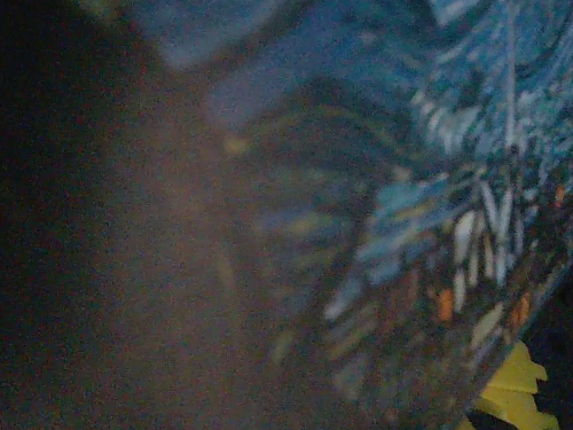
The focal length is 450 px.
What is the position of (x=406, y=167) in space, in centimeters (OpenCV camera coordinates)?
(1.6, -0.6, 5.9)

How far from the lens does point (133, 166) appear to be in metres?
0.041

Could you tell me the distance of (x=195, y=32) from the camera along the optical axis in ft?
0.146

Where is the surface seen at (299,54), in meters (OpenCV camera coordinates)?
(0.001, -0.018, 0.050)

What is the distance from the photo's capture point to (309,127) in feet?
0.166

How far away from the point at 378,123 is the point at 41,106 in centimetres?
3.8

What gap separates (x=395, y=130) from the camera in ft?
0.190

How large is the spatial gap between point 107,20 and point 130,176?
15mm

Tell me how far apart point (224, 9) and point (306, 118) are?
15 mm

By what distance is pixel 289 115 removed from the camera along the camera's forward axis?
0.049 metres

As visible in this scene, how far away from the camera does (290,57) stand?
5.0 centimetres

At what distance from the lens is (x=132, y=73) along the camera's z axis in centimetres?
4.1

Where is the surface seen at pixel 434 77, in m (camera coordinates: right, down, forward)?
(0.021, -0.019, 0.063)

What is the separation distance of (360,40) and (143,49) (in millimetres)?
27

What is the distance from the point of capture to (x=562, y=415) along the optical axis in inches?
4.04

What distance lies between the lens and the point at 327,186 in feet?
0.169
